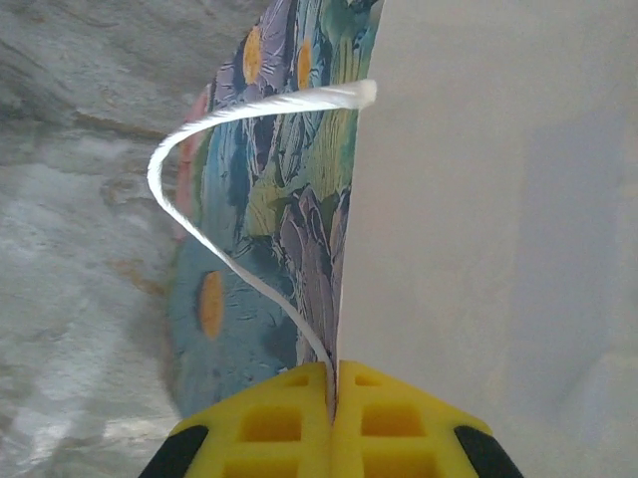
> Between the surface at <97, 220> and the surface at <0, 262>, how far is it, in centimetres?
I'd say 7.0 centimetres.
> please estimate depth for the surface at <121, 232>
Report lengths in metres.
Approximately 0.314 metres.
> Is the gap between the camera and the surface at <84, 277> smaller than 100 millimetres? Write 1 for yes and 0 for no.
0
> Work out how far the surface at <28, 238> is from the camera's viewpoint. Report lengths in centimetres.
29.0 centimetres from the camera.
